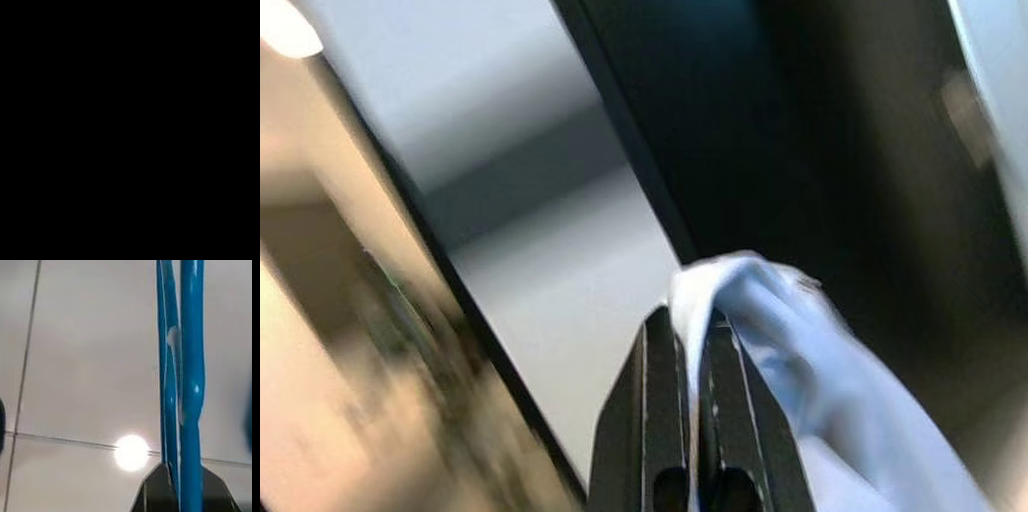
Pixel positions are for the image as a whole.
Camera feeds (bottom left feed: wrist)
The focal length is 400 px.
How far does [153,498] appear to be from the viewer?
0.260 feet

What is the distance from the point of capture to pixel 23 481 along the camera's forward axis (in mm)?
641

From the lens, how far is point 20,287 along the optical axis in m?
0.610

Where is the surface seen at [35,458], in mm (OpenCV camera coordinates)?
(-145, 116, 641)

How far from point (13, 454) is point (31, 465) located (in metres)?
0.034

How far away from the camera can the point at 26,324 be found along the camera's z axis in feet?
2.026

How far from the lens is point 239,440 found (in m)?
0.660

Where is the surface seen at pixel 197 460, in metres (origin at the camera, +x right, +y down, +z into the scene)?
(0.013, 0.013, 0.071)

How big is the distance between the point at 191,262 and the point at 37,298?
571 mm

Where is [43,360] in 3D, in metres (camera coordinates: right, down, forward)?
(-0.125, -0.038, 0.626)

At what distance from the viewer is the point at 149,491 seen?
0.082m

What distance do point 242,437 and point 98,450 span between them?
0.796 feet

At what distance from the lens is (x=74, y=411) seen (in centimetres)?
63.9

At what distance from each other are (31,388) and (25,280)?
6.31 inches

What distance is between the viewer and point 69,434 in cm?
64.2

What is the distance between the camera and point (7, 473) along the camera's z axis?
2.094 feet

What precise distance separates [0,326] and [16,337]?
0.027 metres
